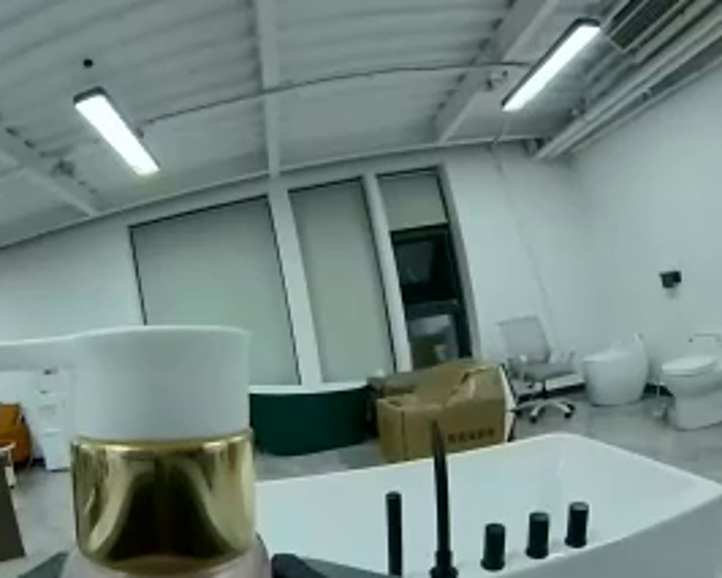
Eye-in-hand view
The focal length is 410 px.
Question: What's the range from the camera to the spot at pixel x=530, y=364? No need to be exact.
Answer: 396cm

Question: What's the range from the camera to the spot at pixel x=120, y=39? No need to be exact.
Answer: 193cm

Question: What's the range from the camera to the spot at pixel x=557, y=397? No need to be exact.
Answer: 426cm

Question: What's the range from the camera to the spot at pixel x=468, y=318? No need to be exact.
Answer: 460cm

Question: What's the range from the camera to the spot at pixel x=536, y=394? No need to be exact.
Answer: 410cm

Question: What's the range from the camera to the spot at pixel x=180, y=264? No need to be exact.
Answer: 405cm

